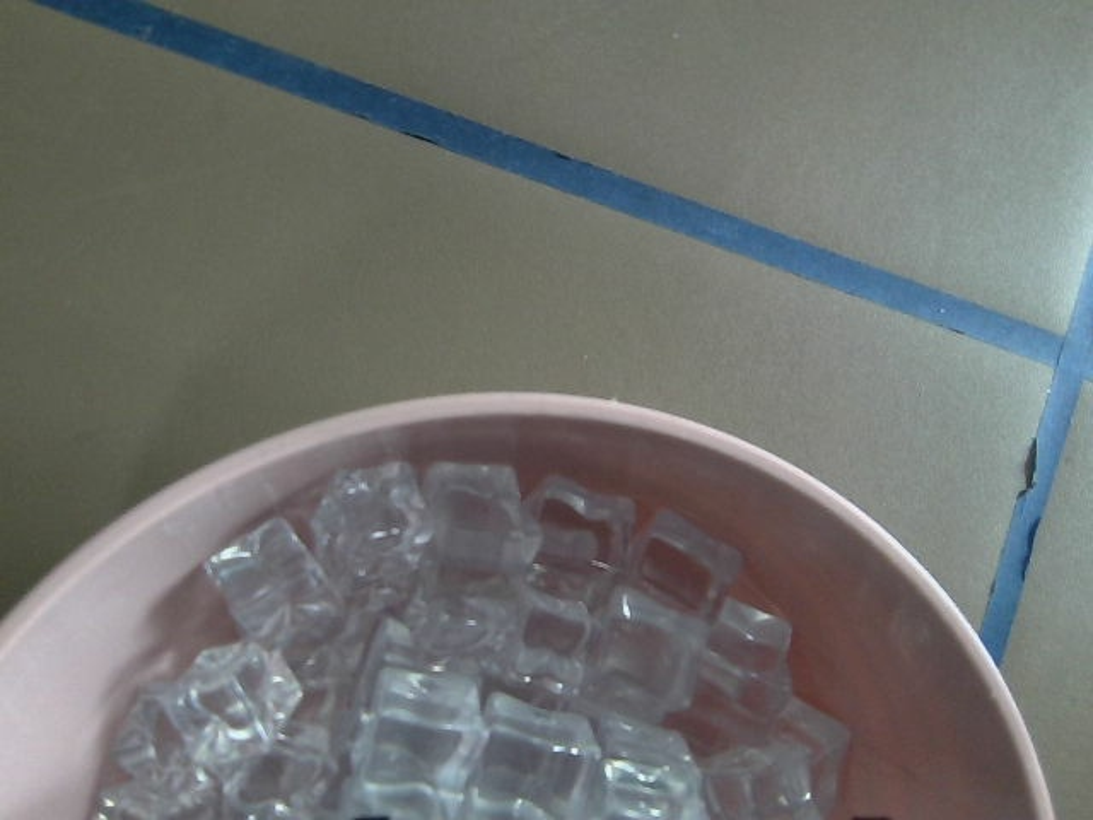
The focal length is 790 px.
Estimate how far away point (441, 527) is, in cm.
17.1
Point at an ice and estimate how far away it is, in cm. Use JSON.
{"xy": [586, 525], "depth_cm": 18.3}
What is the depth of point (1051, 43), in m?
0.247
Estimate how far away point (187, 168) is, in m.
0.213
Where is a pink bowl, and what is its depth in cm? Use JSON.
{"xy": [890, 658], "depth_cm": 16.1}
